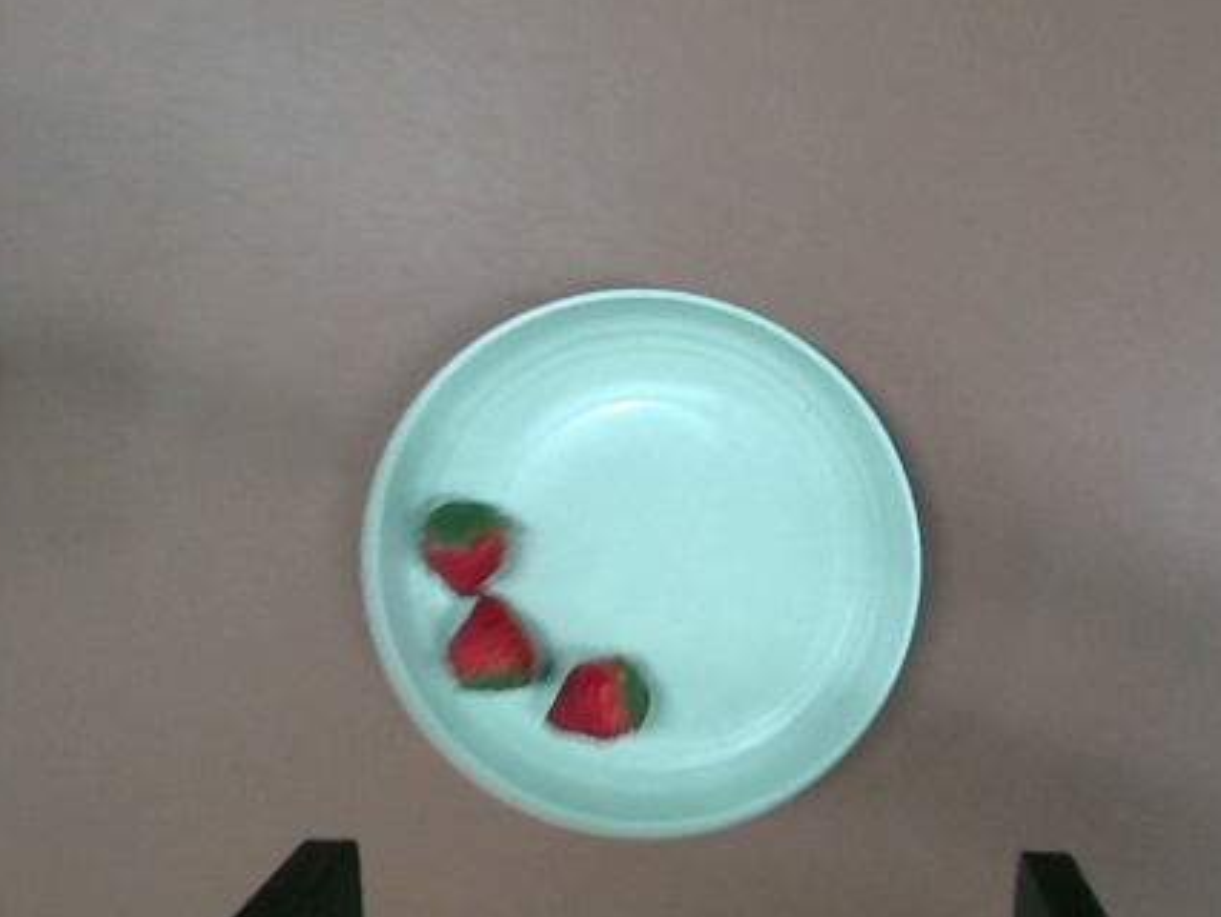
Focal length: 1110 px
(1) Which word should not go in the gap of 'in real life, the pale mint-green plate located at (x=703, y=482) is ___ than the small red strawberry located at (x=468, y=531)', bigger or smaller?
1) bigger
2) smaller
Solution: 2
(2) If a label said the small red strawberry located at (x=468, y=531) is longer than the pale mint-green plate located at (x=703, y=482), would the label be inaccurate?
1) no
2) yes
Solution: 2
